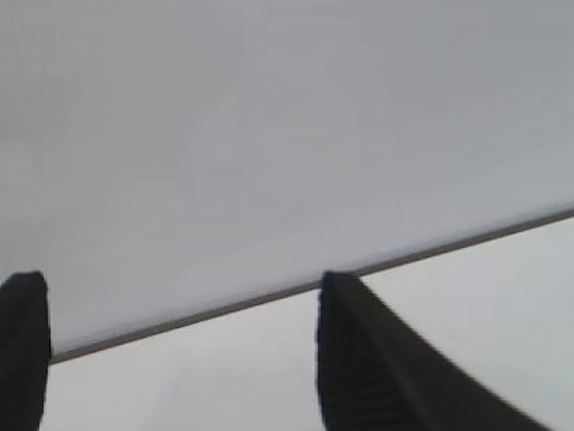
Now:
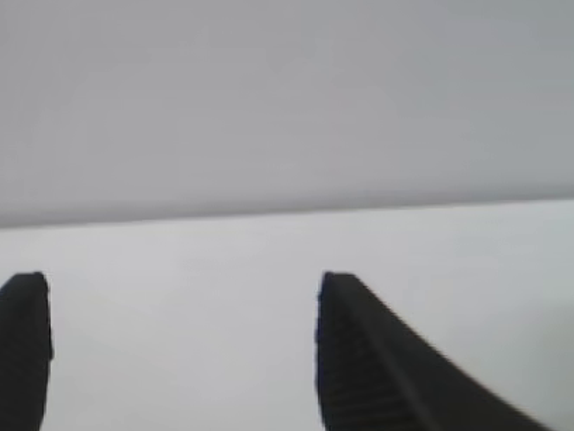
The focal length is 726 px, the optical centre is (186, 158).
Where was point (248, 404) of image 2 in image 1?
out of view
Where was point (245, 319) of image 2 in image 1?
out of view
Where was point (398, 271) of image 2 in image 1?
out of view
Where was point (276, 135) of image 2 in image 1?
out of view
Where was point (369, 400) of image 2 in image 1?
on the gripper
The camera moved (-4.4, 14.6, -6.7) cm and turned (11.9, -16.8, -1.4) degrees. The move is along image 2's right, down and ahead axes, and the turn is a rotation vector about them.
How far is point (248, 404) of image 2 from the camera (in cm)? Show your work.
Match in image 1: out of view, so can't triangulate
Depth ≈ 29.7 cm
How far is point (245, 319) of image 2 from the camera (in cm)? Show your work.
Match in image 1: out of view, so can't triangulate
Depth ≈ 32.9 cm
